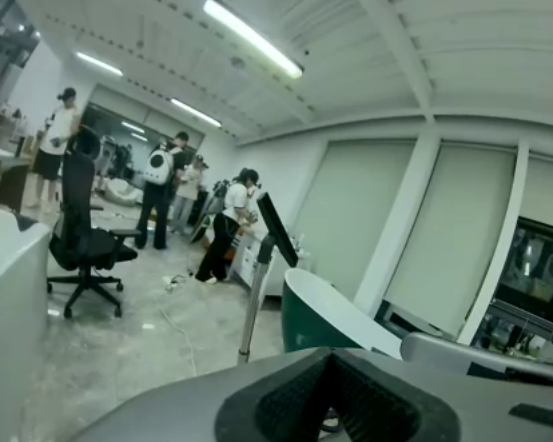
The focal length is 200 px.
<question>Does point 294,166 appear deeper in the image than the wand at 250,310? Return a boolean.</question>
<answer>True</answer>
<question>Judging from the image, how far is the wand at 250,310 from point 335,329? I need it in metres. Just the number.</question>
<answer>0.84</answer>
<question>What's the camera depth reading for point 152,261? I need it in metres. Just the number.</question>
<answer>2.48</answer>
<question>If I'm looking through this camera, how far away is point 335,329? I need it in metres. Just the number.</question>
<answer>1.16</answer>
<question>how far apart point 202,274 and point 152,261
I need it in metres. Just the number.</question>
<answer>0.67</answer>
<question>Need depth of point 460,132 from the camera. I need it in metres. Just the number.</question>
<answer>1.43</answer>
<question>Any idea how far point 346,253 is from point 354,194? I need it in metres. Just the number.</question>
<answer>0.78</answer>
<question>What's the camera depth reading for point 354,194? I need it in metres. Just the number.</question>
<answer>2.44</answer>
